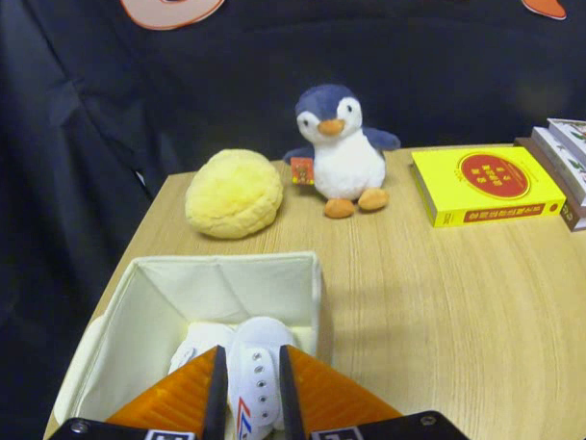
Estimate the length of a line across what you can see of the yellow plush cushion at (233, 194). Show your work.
True size ≈ 15.0 cm
Edge pixels: (185, 194), (283, 194)
Size in pixels = 283 − 185 = 98 px
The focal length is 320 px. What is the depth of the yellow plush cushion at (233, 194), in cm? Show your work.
Distance from the camera = focal length × true size / size in pixels = 320 × 15.0 / 98 = 49.0 cm
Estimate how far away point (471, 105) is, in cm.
50.7
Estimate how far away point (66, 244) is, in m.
0.814
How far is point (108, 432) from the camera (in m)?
0.063
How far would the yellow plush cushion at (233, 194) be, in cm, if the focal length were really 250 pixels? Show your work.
Distance from the camera = focal length × true size / size in pixels = 250 × 15.0 / 98 = 38.3 cm
